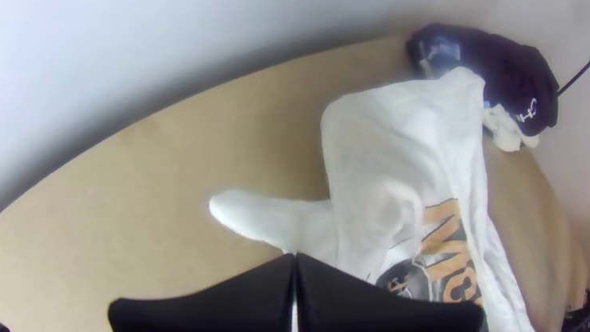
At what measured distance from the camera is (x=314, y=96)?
32.1 centimetres

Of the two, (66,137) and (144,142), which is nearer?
(144,142)

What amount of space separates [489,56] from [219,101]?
1.241 ft

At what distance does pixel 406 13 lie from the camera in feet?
2.08

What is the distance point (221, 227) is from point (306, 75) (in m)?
0.22

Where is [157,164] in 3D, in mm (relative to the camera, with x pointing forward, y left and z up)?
(229, 126, 3)

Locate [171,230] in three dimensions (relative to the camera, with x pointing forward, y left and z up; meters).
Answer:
(0.204, 0.102, -0.052)

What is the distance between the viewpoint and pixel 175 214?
0.21 metres

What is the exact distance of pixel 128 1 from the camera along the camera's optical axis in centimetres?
21.9

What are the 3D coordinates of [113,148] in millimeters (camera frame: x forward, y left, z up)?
(225, 176, 21)

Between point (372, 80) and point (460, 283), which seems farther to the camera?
point (372, 80)

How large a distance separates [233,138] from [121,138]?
11.5 centimetres

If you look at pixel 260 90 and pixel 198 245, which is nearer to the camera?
pixel 198 245

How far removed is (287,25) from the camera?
0.43 m

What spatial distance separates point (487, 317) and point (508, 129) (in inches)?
11.96

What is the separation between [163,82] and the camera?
0.35 metres

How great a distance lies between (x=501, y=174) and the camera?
36.0 centimetres

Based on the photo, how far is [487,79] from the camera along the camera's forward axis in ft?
0.98

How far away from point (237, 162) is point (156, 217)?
0.09 metres

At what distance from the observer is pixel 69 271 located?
0.522 feet

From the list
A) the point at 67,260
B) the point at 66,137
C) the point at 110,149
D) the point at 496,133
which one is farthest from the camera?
the point at 496,133

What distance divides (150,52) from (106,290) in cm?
28.3

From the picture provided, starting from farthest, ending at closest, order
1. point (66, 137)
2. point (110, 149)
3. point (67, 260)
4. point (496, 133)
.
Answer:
1. point (496, 133)
2. point (66, 137)
3. point (110, 149)
4. point (67, 260)
